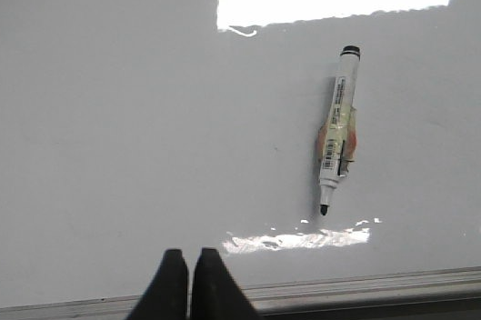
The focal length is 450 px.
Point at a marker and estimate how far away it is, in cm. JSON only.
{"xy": [336, 140], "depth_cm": 34.0}
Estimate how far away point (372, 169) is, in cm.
35.5
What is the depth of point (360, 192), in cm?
34.9
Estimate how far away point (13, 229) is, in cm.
34.4
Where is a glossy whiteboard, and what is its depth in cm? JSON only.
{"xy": [94, 125], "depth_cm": 36.8}
